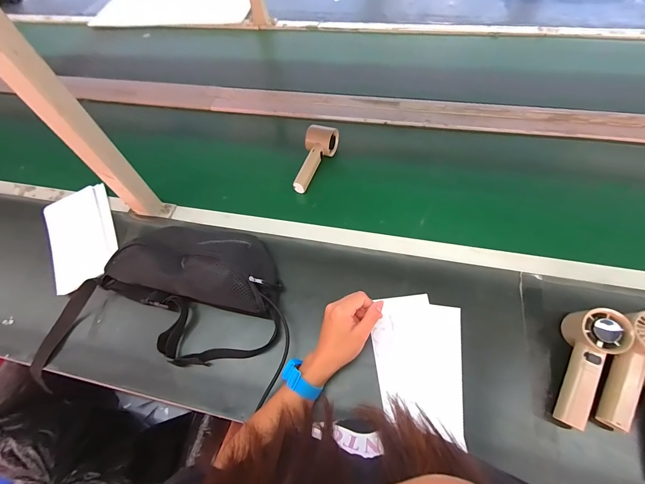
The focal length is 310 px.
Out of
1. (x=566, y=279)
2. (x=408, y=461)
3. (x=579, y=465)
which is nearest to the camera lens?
(x=408, y=461)

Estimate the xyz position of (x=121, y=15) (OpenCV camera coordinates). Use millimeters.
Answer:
(-670, -751, 1017)

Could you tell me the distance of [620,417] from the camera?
389 mm

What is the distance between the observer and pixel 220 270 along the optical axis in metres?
0.468

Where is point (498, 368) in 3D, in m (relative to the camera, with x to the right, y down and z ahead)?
(0.257, 0.186, 0.449)

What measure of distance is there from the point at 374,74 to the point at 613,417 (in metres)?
1.023

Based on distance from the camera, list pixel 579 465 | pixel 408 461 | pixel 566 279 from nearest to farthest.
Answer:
pixel 408 461 → pixel 579 465 → pixel 566 279

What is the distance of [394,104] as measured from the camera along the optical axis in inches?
28.37

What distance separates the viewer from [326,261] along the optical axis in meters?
0.540

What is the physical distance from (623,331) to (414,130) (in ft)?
1.669

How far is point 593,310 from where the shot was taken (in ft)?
1.357

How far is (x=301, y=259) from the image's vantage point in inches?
21.33

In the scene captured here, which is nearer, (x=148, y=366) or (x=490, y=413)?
(x=490, y=413)

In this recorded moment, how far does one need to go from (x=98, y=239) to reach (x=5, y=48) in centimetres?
34.7

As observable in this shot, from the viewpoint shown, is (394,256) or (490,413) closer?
(490,413)

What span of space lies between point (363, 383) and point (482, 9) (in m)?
1.094

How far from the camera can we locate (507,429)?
41.7 cm

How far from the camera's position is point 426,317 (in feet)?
1.603

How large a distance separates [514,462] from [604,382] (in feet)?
0.523

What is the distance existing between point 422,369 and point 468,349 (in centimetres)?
7.5

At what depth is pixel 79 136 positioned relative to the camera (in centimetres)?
44.0

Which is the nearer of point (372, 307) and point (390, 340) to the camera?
point (372, 307)

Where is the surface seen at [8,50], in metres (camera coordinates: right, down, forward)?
(-0.353, -0.216, 0.342)
